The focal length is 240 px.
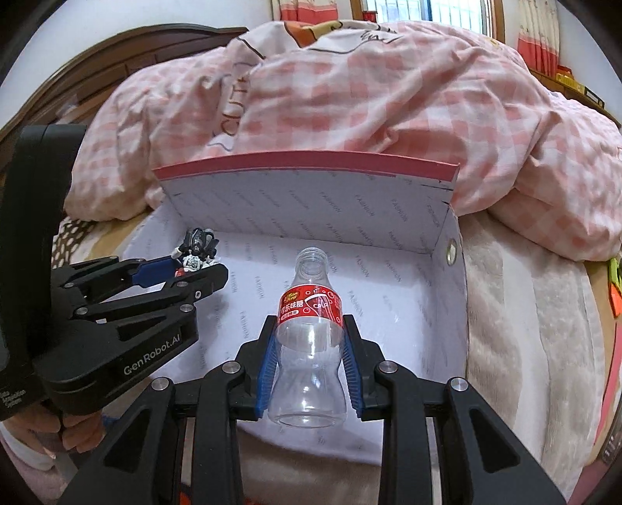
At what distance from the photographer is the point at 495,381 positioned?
0.368 feet

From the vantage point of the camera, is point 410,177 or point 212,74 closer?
point 410,177

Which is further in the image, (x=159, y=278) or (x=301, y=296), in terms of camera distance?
(x=159, y=278)

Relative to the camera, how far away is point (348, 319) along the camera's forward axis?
0.365ft

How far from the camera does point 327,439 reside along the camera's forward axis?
12.0cm

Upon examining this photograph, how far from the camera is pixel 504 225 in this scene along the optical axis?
0.204 metres

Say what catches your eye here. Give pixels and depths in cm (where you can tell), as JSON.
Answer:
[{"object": "red label", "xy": [310, 307], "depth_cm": 9.9}, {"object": "beige blanket", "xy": [525, 311]}, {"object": "dark wooden headboard", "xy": [97, 66]}]

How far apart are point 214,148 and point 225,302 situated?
191mm

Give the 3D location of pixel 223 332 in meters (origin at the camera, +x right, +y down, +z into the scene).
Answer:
(-0.070, 0.057, 0.176)

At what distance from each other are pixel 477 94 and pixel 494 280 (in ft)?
0.555

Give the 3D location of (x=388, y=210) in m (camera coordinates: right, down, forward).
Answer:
(0.058, -0.038, 0.171)

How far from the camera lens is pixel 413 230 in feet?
0.584

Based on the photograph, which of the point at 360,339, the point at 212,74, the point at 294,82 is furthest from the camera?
the point at 212,74

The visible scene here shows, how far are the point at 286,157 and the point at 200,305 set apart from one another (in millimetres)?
144

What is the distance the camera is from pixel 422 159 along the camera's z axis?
0.128 m

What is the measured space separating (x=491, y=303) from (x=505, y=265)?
60mm

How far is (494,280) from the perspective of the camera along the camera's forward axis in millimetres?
164

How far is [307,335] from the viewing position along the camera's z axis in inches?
3.67
